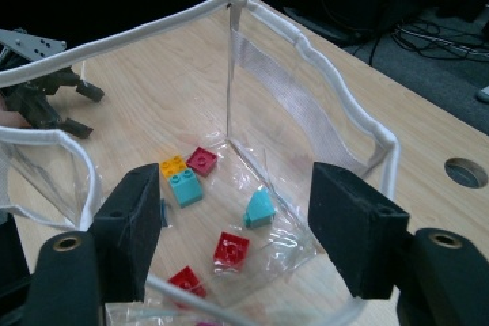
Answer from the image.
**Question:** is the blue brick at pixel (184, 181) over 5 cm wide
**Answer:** No

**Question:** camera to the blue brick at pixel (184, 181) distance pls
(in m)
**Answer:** 0.355 m

